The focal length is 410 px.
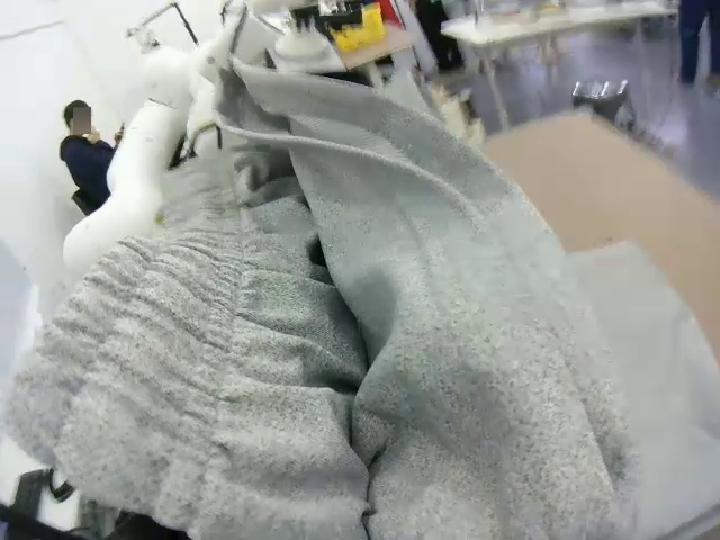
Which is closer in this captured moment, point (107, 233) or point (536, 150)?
point (107, 233)

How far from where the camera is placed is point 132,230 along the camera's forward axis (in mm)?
521

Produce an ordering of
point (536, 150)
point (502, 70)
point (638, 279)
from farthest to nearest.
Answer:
point (502, 70)
point (536, 150)
point (638, 279)

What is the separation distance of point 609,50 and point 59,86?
16.004 feet

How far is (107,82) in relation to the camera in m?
2.985

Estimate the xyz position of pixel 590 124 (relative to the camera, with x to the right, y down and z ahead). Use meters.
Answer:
(0.427, -0.288, 0.637)

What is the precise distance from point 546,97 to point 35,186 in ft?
12.139

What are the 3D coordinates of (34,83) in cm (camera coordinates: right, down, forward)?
(-261.9, -156.7, 222.7)

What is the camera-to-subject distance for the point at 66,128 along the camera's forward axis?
2.572m

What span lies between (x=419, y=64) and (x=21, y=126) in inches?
151.97

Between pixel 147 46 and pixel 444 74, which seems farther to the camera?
pixel 444 74

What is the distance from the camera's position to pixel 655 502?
22.7cm

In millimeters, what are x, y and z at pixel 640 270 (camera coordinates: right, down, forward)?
(320, -9, 388)

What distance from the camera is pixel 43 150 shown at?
229.8cm

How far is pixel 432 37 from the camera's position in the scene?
3.648 meters

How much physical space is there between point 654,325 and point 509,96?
2925 millimetres

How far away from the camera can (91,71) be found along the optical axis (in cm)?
290.5

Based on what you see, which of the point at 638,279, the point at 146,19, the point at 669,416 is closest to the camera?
the point at 669,416

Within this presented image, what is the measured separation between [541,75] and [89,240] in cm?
339.3

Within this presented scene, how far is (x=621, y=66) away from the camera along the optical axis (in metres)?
2.482

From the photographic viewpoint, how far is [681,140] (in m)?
1.728

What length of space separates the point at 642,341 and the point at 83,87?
13.702 ft

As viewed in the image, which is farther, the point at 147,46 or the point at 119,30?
the point at 119,30
